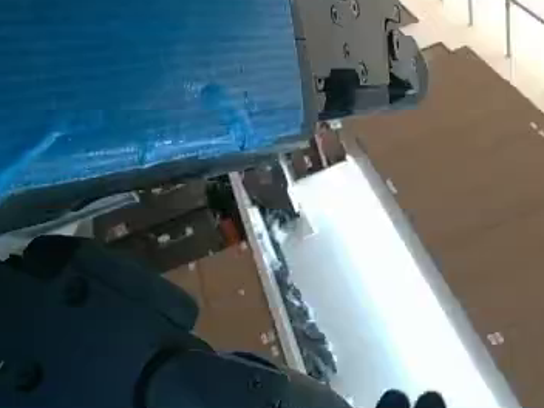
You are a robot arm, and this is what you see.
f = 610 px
Q1. Identify whichever of the point at (442, 90) and the point at (405, 320) lies farther from the camera. Format: JSON
A1. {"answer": "point at (442, 90)"}

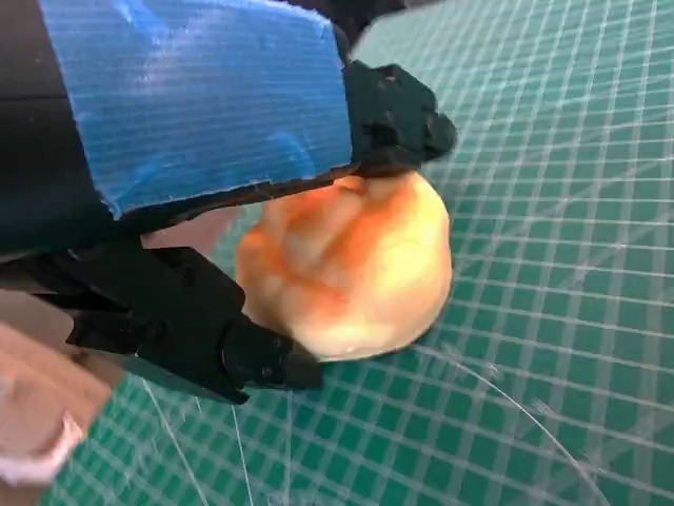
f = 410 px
Q2. Identify whichever of the point at (609, 135) and the point at (126, 386) lies farther from the camera. Format: JSON
A2. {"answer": "point at (126, 386)"}

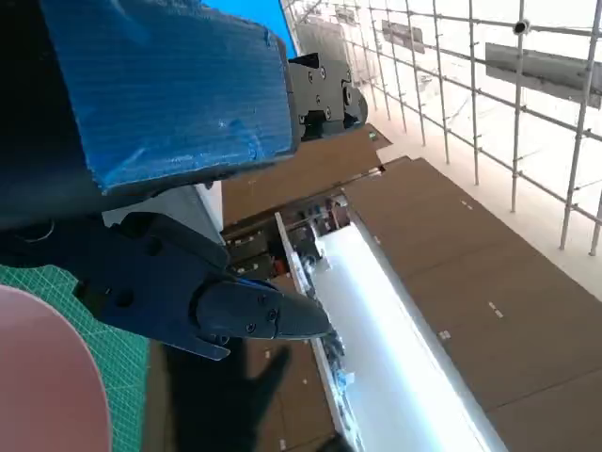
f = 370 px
Q3. Identify whichever of the point at (336, 347) and the point at (459, 393) lies farther from the camera. Format: JSON
A3. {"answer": "point at (336, 347)"}

